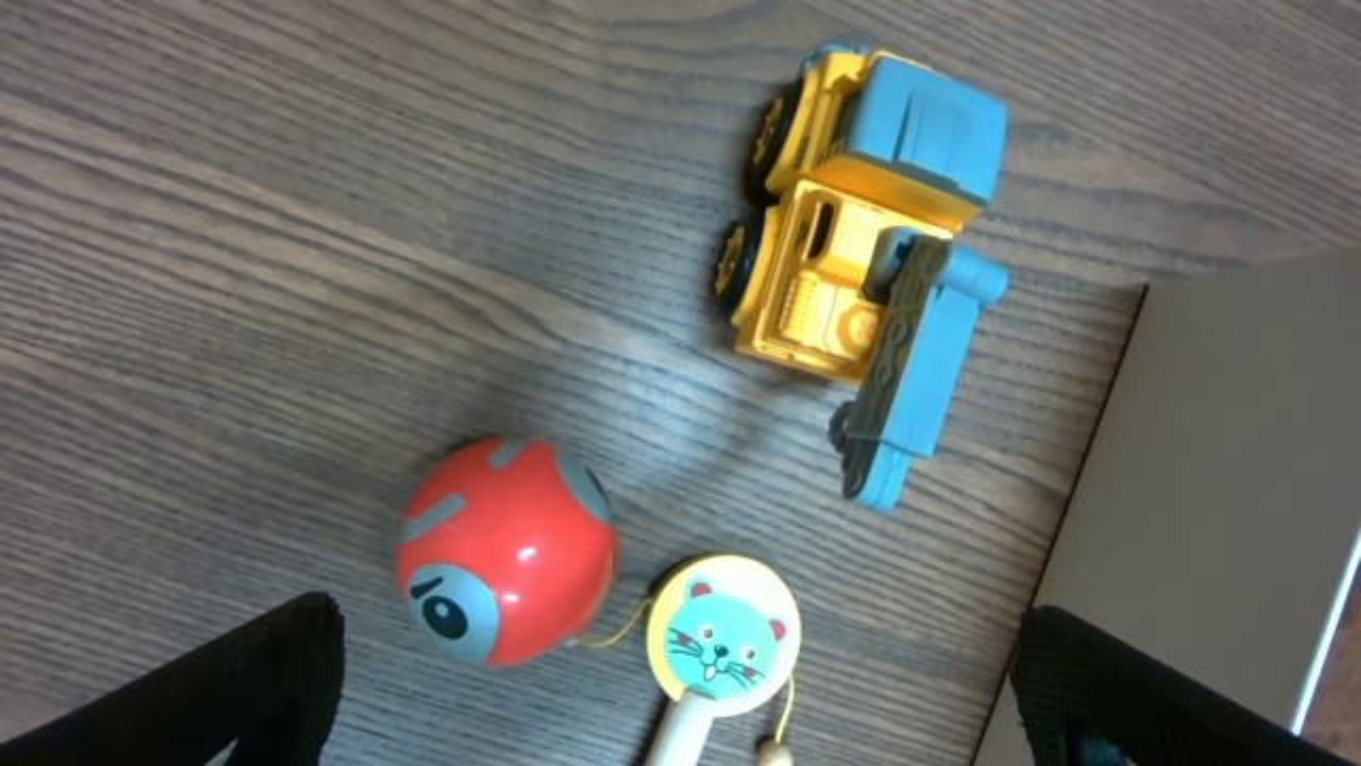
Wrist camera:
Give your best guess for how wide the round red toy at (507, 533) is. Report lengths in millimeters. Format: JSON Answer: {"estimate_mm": 52}
